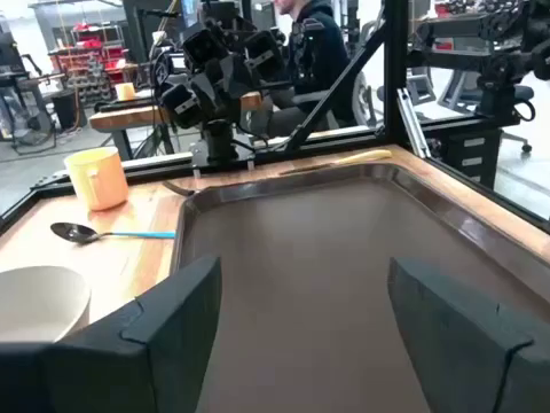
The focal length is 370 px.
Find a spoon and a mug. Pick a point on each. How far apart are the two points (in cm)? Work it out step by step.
Spoon: pixel (75, 233), depth ≈ 52.9 cm
Mug: pixel (95, 171), depth ≈ 60.3 cm
Gap in the image plane ≈ 9.6 cm
Depth gap = 60.3 − 52.9 = 7.4 cm
Straight-line distance = √(gap in the image plane² + depth gap²) = √(9.6² + 7.4²) = 12.1 cm
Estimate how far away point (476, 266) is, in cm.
37.8
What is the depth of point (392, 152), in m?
0.726
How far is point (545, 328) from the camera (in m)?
0.065
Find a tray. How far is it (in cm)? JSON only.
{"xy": [306, 231], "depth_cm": 48.5}
